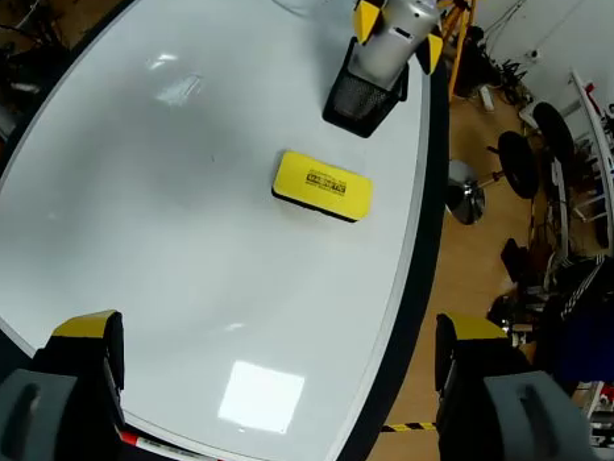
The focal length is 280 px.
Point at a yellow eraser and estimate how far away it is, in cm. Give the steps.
Position in the image: (308, 183)
Edge pixels: (278, 172), (369, 204)
Apparent size = √((369 − 278)² + (204 − 172)²) = 96 px
Real size ≈ 10.8 cm
Depth = focal length × real size ÷ apparent size = 280 × 10.8 ÷ 96 = 31.5 cm
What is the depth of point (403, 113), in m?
0.386
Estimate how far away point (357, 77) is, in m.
0.265
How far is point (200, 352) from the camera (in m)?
0.253
